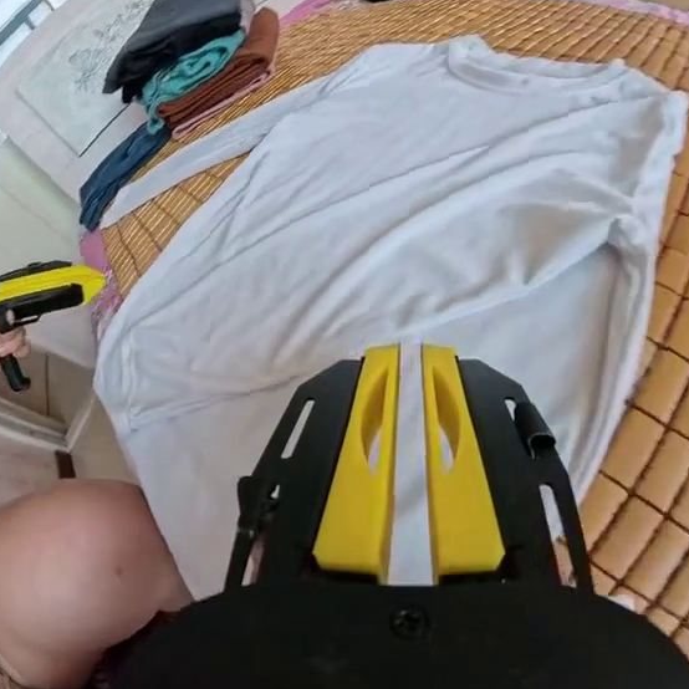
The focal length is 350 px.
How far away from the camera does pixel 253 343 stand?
249 millimetres

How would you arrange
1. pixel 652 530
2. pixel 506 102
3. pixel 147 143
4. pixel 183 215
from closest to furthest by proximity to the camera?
pixel 652 530 → pixel 506 102 → pixel 183 215 → pixel 147 143

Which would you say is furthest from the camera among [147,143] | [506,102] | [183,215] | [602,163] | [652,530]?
[147,143]

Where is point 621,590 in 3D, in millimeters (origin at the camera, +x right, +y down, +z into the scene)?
(118, 112, 98)

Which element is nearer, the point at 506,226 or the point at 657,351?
the point at 657,351

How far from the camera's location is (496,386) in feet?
0.297

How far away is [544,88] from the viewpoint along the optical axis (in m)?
0.235

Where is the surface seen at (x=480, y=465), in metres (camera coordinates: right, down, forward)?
(0.030, 0.027, 0.070)

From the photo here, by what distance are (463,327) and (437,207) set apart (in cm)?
9.6

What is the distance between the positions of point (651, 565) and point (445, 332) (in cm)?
16.1

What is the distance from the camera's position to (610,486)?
11.9cm

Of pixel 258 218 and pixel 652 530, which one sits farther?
pixel 258 218

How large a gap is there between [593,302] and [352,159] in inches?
9.49

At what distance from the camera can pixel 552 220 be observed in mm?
184

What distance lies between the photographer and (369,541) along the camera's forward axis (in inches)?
2.38

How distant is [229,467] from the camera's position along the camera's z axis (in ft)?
0.723

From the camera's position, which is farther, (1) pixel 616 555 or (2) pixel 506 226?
(2) pixel 506 226

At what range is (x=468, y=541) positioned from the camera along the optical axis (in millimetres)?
57

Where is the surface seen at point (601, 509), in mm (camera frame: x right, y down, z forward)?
(113, 76, 117)

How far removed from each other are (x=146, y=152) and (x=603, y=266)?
795 mm

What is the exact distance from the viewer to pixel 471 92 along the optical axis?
0.906 feet

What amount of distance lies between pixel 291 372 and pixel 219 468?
0.084m

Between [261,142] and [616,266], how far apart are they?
36.5cm
